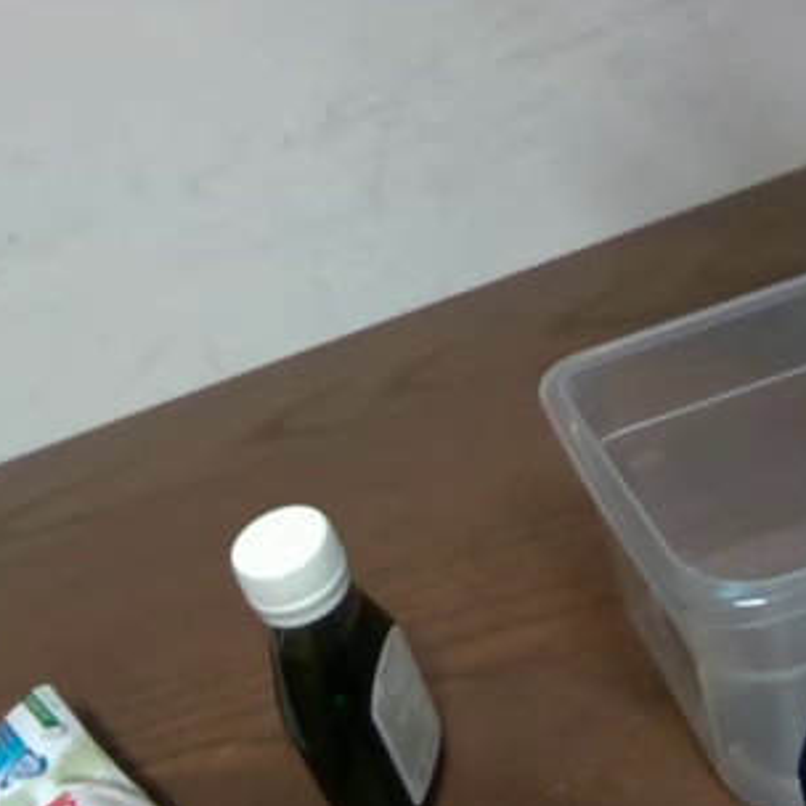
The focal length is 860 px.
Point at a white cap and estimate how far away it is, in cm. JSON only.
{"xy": [290, 552], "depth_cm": 23.7}
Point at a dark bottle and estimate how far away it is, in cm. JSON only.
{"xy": [359, 717], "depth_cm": 25.2}
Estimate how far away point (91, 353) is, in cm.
60.0
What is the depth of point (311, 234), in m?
0.584
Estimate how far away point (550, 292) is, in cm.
57.8
